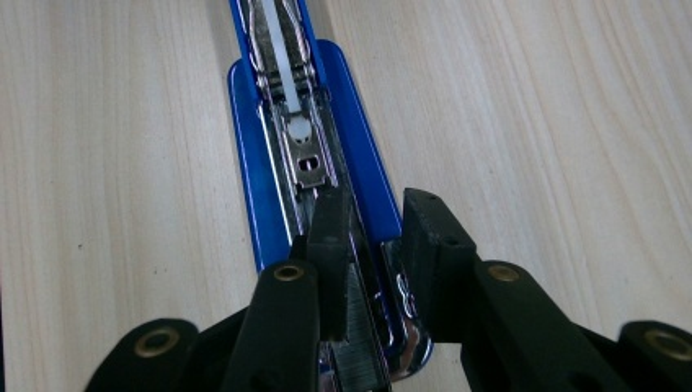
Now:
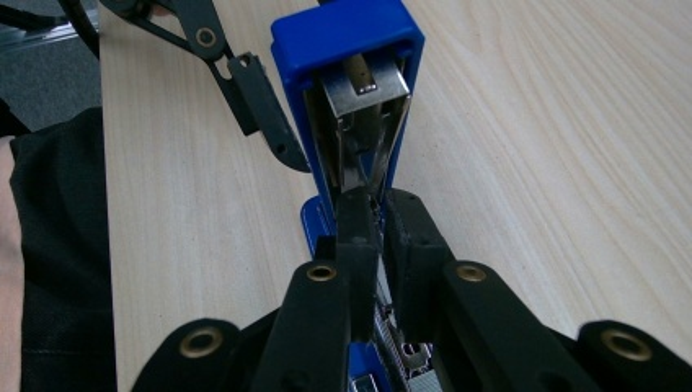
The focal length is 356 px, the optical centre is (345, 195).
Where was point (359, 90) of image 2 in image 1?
moved
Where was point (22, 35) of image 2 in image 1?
out of view
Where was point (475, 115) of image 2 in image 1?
out of view
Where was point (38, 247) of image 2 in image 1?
out of view
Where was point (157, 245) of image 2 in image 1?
[51, 102]
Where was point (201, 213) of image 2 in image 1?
[108, 67]
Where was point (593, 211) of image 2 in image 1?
[590, 117]
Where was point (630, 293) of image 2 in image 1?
[608, 215]
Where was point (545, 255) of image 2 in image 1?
[520, 162]
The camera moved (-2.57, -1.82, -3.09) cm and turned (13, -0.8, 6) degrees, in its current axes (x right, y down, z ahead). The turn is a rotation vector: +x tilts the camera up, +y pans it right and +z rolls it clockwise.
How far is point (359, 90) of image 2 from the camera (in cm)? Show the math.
In image 1: it moved, so can't triangulate
Depth ≈ 7.0 cm
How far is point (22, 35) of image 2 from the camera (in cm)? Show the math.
In image 1: out of view, so can't triangulate
Depth ≈ 104.0 cm
